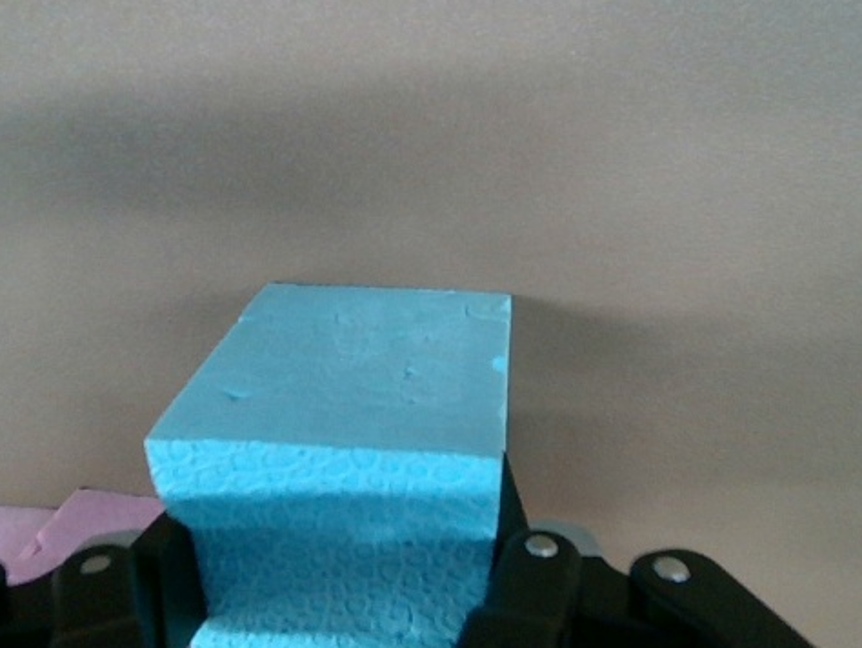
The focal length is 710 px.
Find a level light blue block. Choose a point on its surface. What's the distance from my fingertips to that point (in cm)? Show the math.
Where the fingertips would meet: at (355, 481), depth ~ 16.4 cm
Level light blue block: at (328, 457), depth ~ 11.0 cm
Ahead = object depth - fingertip depth = 11.0 - 16.4 = -5.4 cm
Right of the fingertips ~ -0.1 cm
Down from the fingertips ~ -2.3 cm
Straight-line distance = sqrt(ahead**2 + right**2 + down**2) = sqrt((-5.4)**2 + (-0.1)**2 + (-2.3)**2) = 5.9 cm
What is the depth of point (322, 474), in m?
0.111
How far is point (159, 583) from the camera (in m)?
0.109
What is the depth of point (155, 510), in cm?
19.4
